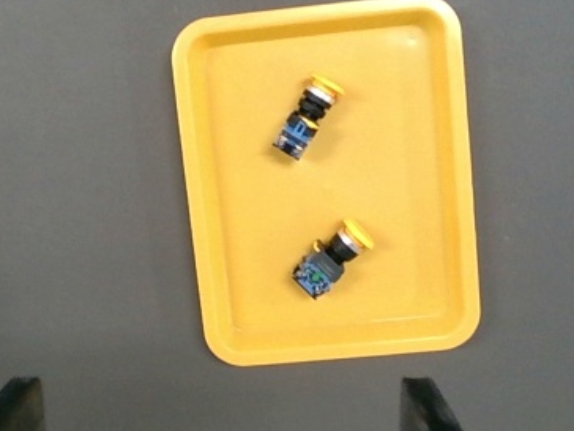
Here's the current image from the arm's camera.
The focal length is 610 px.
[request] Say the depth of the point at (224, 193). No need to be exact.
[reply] about 60 cm
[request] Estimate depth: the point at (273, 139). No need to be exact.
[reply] about 59 cm
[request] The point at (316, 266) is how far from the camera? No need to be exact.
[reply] about 58 cm
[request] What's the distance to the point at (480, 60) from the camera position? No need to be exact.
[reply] about 58 cm
